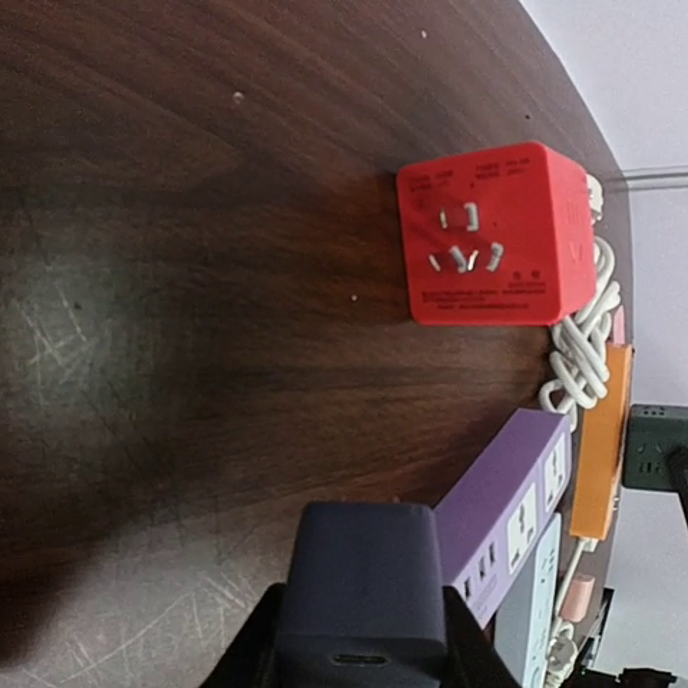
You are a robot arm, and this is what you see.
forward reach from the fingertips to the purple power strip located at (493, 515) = 83 mm
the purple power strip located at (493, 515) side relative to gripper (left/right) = right
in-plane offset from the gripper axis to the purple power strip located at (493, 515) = 56 mm right and 51 mm down
